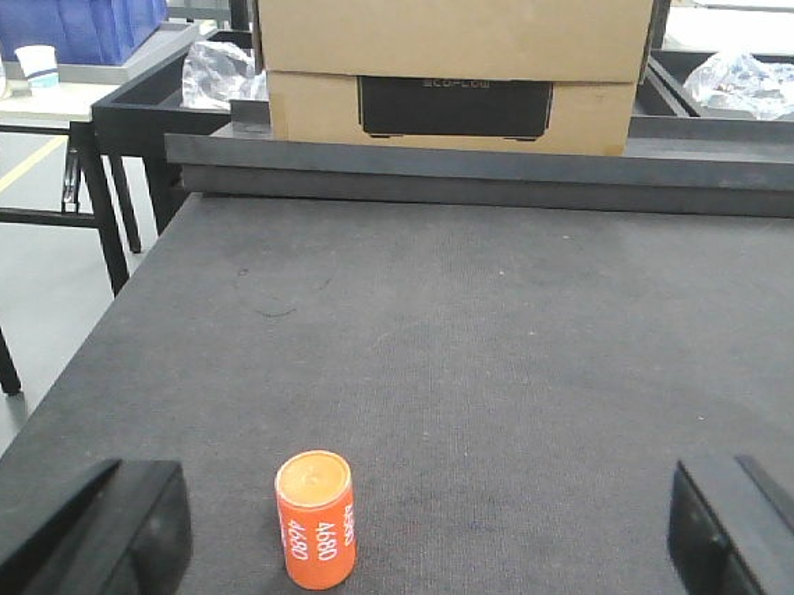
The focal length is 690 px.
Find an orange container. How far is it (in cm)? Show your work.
Position in the image: (315, 487)
Edge pixels: (310, 452), (324, 588)
Apparent size = sqrt((324 - 310)^2 + (588 - 452)^2) = 137 px
Physical size: about 8.6 cm
Distance = focal length * physical size / apparent size = 690 * 8.6 / 137 = 43.3 cm
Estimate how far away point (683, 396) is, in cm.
61.3
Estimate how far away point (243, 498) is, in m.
0.500
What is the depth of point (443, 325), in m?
0.689
